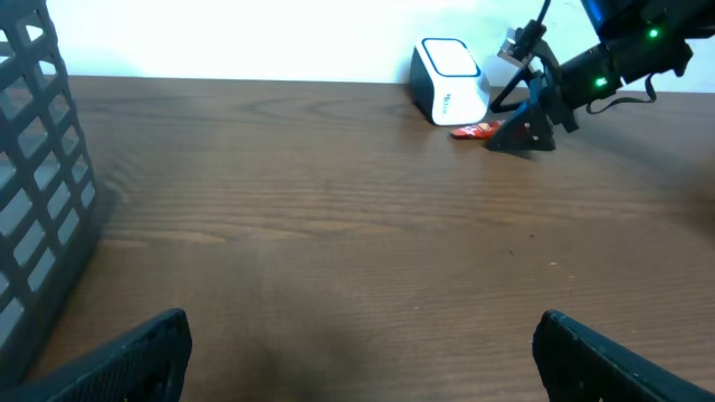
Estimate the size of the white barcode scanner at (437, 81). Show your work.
Physical size ≈ 11.2 cm
Edge pixels: (410, 81), (487, 81)
Apparent size = 487 - 410 = 77 px
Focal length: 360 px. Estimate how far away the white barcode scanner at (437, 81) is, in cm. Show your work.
Depth = focal length × physical size / apparent size = 360 × 11.2 / 77 = 52.4 cm
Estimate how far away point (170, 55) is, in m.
0.537
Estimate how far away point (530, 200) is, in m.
0.403
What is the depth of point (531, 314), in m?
0.286
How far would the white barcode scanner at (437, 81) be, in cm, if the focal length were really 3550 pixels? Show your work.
Depth = focal length × physical size / apparent size = 3550 × 11.2 / 77 = 516.4 cm
